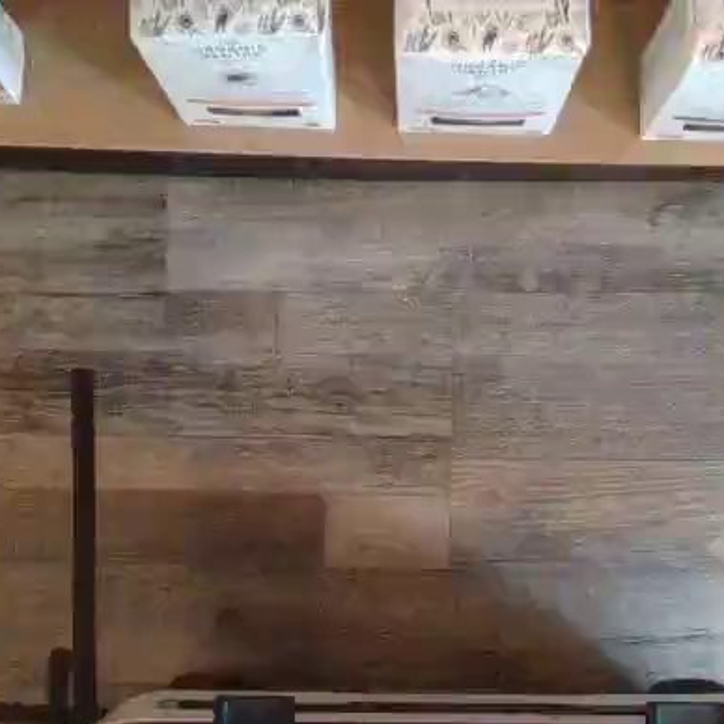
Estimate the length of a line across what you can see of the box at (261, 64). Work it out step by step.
Real size ≈ 12.5 cm
Edge pixels: (148, 64), (333, 64)
Apparent size = 333 - 148 = 185 px
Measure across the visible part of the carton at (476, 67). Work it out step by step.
Real size ≈ 11.8 cm
Edge pixels: (398, 67), (579, 67)
Apparent size = 579 - 398 = 181 px
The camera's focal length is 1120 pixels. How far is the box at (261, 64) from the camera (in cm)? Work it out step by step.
Distance from the camera = focal length * real size / apparent size = 1120 * 12.5 / 185 = 75.7 cm
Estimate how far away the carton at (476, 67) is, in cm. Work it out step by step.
Distance from the camera = focal length * real size / apparent size = 1120 * 11.8 / 181 = 73.0 cm
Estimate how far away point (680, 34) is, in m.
0.735
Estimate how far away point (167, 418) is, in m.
0.972
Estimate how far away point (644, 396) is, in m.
0.959
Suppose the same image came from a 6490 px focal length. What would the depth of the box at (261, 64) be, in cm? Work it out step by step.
Distance from the camera = focal length * real size / apparent size = 6490 * 12.5 / 185 = 438.5 cm
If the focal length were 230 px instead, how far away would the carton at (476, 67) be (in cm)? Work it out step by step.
Distance from the camera = focal length * real size / apparent size = 230 * 11.8 / 181 = 15.0 cm
